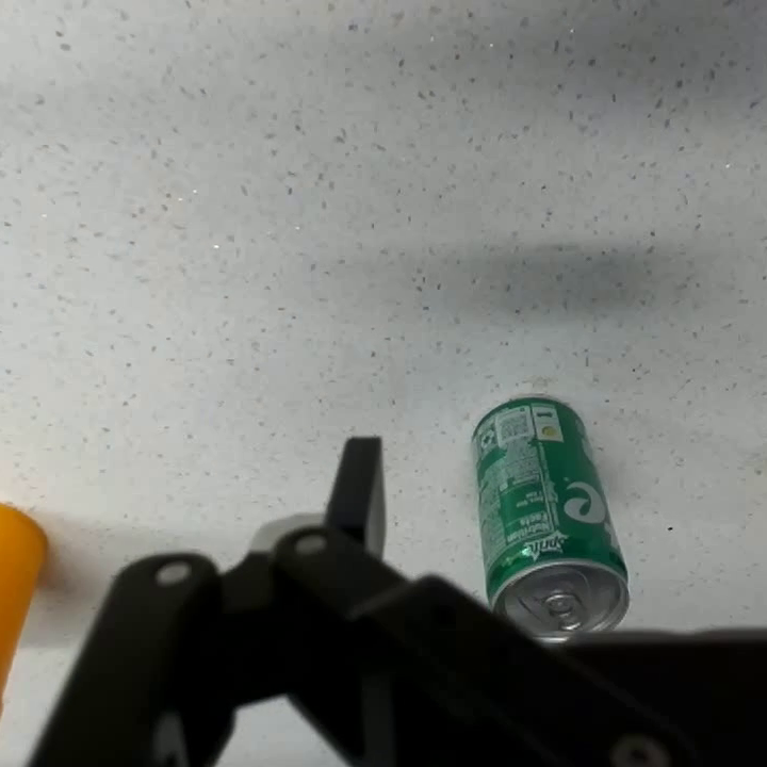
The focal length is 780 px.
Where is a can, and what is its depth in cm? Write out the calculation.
Location: (544, 490)
Endpoints: (479, 523), (608, 509)
Span in pixels = sqrt((608 - 479)^2 + (523 - 509)^2) = 130 px
Actual span ≈ 5.4 cm
Depth = focal length * actual span / span in pixels = 780 * 5.4 / 130 = 32.4 cm
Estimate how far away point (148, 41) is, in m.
0.27
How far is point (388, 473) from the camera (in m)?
0.40
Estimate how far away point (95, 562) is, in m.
0.43
